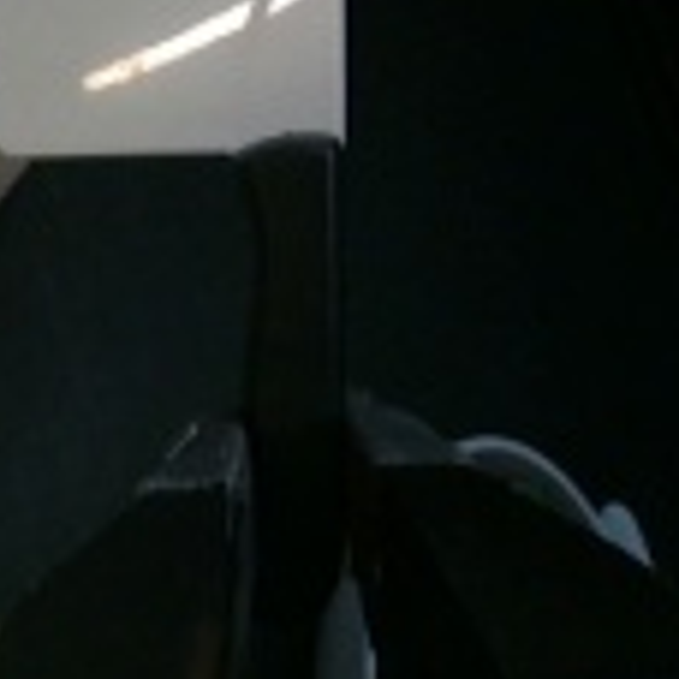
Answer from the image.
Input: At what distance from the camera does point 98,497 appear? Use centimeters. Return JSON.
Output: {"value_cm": 26.4}
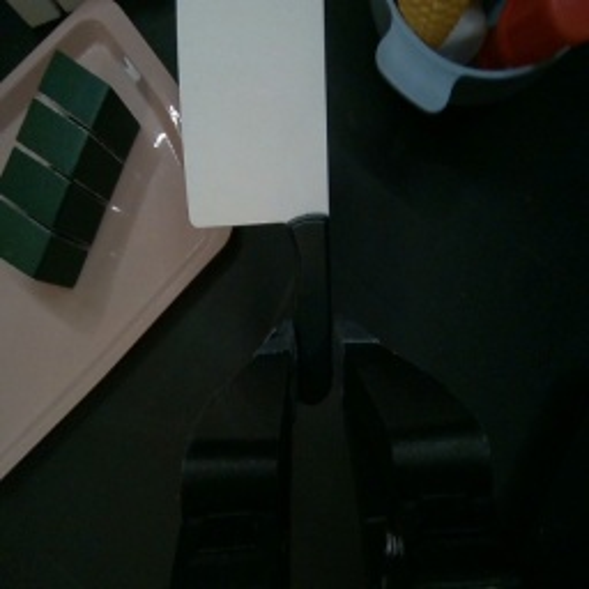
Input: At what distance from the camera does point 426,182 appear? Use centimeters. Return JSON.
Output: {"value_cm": 21.4}
